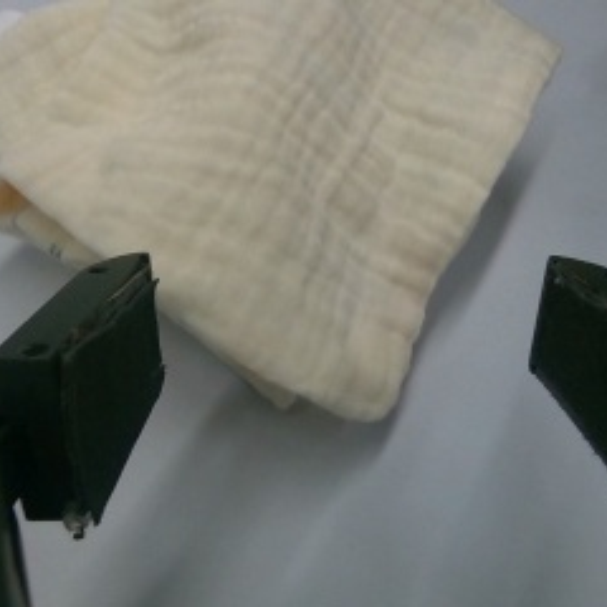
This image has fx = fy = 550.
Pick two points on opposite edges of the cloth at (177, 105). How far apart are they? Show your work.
True size ≈ 13.6 cm
Edge pixels: (14, 28), (462, 240)
Size in the image = √((462 - 14)² + (240 - 28)²) = 496 px
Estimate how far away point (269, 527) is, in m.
0.13
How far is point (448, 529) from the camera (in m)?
0.13
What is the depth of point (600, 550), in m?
0.13
